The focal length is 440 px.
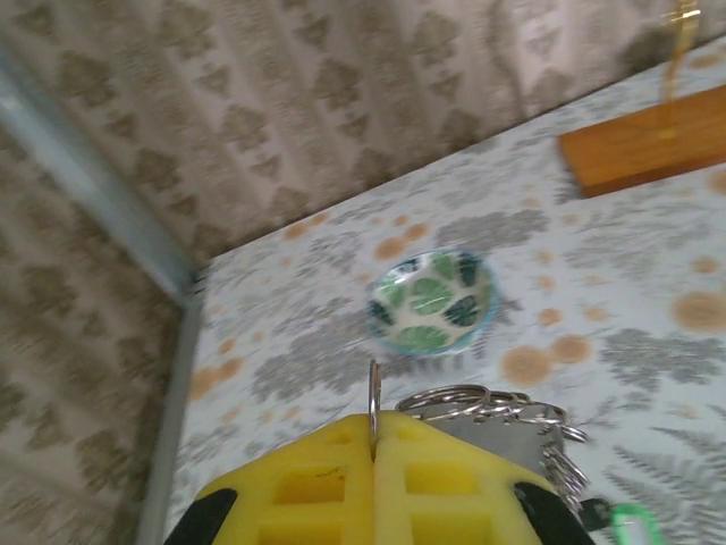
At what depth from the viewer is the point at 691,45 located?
2.084 feet

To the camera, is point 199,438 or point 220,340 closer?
point 199,438

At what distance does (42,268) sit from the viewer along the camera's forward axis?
1.608 feet

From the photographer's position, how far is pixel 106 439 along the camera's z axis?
18.86 inches

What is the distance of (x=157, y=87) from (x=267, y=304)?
12.31 inches

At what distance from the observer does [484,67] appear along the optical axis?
612mm

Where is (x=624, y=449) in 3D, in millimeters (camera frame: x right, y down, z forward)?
(182, 124, 310)

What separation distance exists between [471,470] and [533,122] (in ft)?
2.20

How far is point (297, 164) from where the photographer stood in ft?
2.16

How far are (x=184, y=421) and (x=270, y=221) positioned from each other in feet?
1.10

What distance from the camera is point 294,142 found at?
63.8 centimetres

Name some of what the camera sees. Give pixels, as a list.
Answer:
- keyring (498, 422)
- thin metal ring (371, 393)

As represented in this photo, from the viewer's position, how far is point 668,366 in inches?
13.30

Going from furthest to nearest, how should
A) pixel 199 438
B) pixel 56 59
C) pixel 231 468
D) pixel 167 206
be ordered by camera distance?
pixel 167 206
pixel 56 59
pixel 199 438
pixel 231 468

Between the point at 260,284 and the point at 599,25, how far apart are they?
0.59 metres

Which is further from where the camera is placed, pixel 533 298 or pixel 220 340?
pixel 220 340

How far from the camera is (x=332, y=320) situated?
1.681 ft

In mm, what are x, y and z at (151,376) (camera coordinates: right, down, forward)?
(-290, 139, 591)
